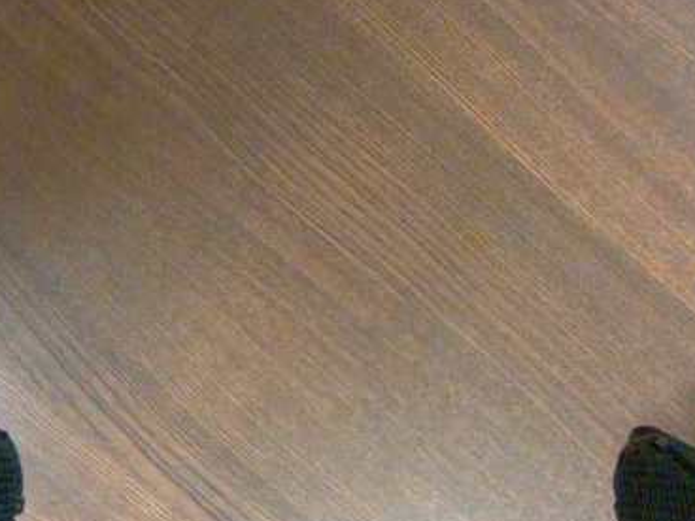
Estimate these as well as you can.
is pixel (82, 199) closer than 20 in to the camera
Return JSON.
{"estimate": true}
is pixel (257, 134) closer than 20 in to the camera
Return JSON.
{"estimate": true}
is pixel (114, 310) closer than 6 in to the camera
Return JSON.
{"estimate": false}
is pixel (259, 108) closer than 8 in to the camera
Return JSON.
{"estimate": false}
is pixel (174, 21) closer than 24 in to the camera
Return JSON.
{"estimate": true}
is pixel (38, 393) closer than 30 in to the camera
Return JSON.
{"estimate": true}
